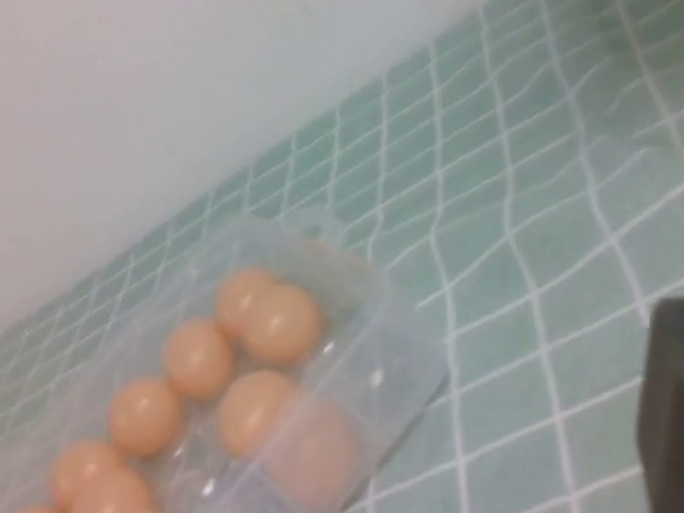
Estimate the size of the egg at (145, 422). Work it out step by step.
Real span ≈ 4.3 cm
Edges: (145, 379), (145, 456)
Apparent span = 456 - 379 = 77 px
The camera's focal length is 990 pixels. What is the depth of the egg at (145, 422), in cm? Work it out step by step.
Distance from the camera = focal length × real span / apparent span = 990 × 4.3 / 77 = 55.3 cm
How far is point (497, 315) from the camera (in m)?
0.47
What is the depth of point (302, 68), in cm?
78.3
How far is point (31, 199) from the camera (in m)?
0.85
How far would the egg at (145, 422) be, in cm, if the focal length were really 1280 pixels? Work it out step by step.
Distance from the camera = focal length × real span / apparent span = 1280 × 4.3 / 77 = 71.5 cm
